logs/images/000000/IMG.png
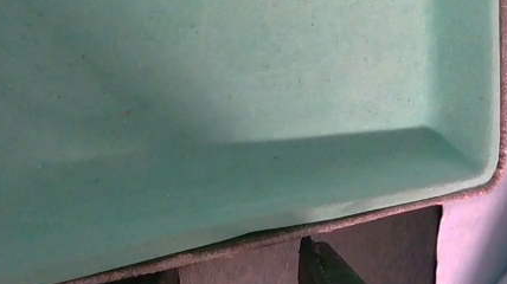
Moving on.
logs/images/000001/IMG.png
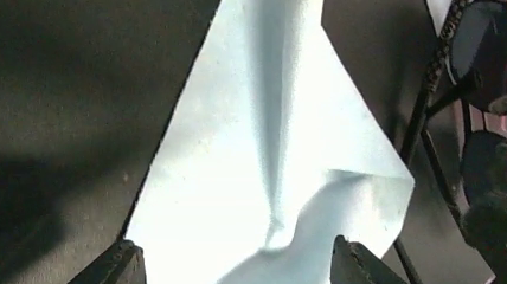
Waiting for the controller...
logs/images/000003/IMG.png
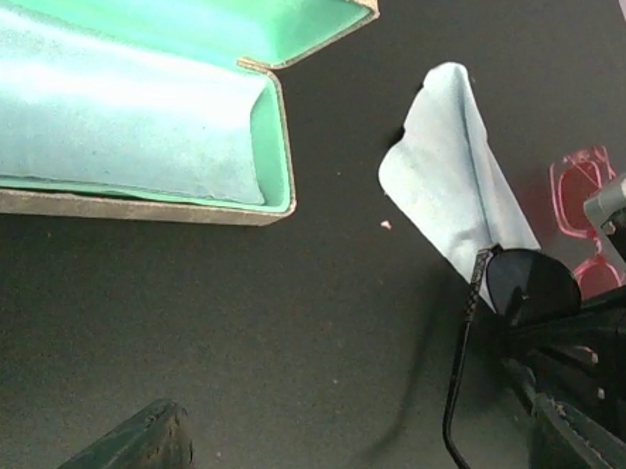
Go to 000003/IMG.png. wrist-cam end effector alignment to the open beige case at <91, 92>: 9.7 centimetres to the left, 3.4 centimetres up
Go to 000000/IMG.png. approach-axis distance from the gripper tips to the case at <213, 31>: 1.9 centimetres
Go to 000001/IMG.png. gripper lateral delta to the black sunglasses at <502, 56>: 12.0 centimetres to the right
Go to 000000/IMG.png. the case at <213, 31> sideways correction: 0.5 centimetres to the left
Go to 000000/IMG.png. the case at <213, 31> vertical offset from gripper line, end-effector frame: 4.4 centimetres up
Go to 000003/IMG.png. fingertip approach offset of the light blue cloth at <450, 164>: 25.0 centimetres
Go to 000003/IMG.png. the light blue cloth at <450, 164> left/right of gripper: right
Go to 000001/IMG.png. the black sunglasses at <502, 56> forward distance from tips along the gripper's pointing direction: 13.2 centimetres
